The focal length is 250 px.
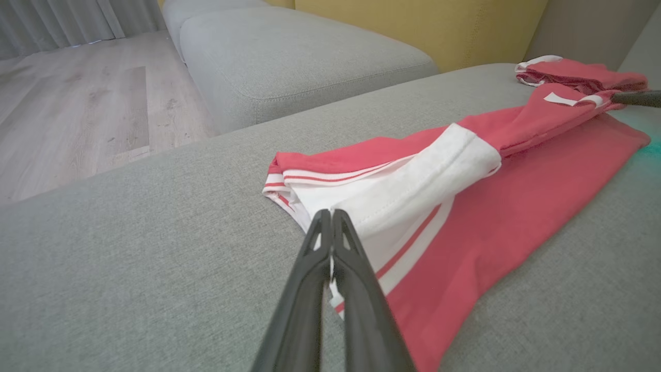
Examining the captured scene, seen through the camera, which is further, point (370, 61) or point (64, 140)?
point (64, 140)

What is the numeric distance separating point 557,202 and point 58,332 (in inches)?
14.43

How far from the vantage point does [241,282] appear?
0.16 m

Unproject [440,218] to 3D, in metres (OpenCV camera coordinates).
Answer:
(0.079, 0.016, 0.182)

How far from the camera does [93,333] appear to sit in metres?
0.14

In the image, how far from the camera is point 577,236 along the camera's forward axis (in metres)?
0.19

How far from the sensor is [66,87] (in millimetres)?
1490

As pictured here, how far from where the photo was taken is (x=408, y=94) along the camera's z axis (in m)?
0.39

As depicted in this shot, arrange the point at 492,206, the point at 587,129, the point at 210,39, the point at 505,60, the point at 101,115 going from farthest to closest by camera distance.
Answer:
1. the point at 101,115
2. the point at 210,39
3. the point at 505,60
4. the point at 587,129
5. the point at 492,206

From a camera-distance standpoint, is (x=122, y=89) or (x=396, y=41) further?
(x=122, y=89)

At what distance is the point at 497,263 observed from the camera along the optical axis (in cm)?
16.4

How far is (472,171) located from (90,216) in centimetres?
30.9

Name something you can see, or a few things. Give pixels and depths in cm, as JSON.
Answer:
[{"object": "wooden floor", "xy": [78, 103], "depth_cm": 130.0}, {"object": "yellow backrest", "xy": [423, 26], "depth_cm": 71.0}]

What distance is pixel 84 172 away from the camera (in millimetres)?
856

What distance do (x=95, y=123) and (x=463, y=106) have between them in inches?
59.28

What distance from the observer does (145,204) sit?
22.1 centimetres

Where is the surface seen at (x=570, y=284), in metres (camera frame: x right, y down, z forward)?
(0.162, 0.059, 0.162)

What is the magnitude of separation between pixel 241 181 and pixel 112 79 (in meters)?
1.99
